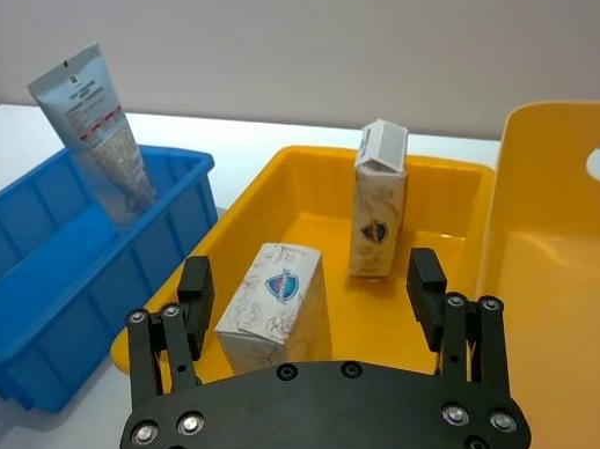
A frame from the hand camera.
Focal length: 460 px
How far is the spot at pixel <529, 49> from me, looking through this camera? roughly 41.1 cm
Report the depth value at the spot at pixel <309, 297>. roughly 20.9 cm
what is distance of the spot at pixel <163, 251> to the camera roughly 36.1 cm
